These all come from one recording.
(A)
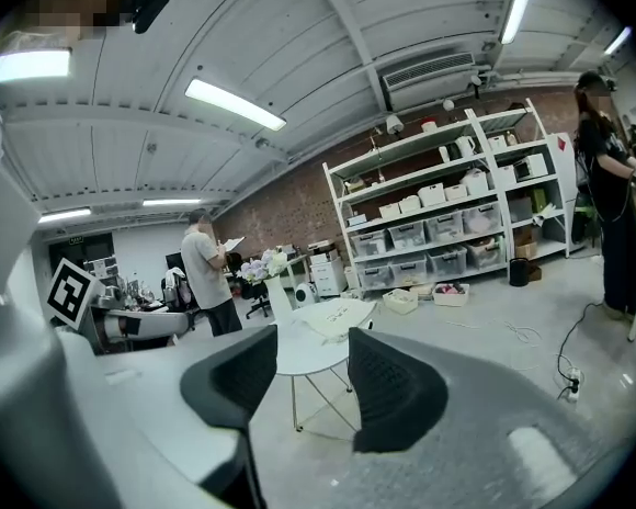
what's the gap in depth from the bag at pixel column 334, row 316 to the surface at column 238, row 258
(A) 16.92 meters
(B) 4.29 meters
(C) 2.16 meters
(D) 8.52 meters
(C)
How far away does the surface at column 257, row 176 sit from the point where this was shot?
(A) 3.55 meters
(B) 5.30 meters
(A)
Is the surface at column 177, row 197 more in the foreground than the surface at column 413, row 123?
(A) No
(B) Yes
(A)
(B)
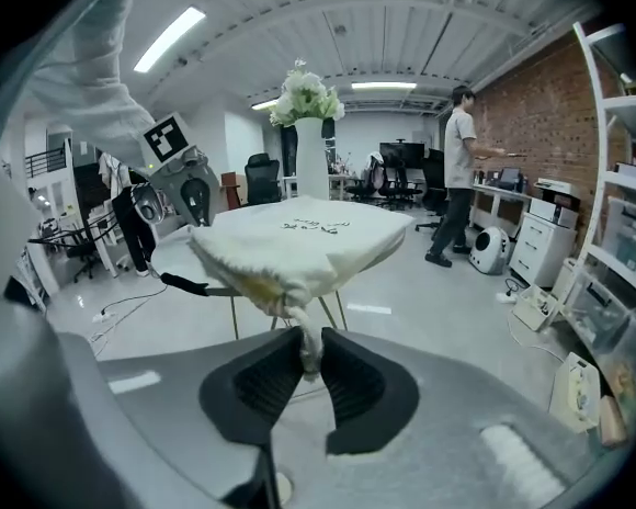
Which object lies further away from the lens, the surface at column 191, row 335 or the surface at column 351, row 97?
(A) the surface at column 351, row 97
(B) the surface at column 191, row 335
(A)
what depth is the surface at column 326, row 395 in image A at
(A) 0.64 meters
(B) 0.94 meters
(B)
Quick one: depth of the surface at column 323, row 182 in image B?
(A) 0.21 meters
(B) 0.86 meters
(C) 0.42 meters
(C)
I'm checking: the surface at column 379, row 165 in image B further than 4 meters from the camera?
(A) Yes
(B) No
(B)
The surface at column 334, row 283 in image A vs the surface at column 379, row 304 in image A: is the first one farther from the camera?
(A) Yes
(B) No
(A)
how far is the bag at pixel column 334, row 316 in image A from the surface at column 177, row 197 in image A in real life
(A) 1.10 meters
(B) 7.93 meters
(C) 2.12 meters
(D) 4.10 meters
(D)
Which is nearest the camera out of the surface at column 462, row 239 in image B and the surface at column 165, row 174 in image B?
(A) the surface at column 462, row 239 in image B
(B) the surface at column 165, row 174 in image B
(B)
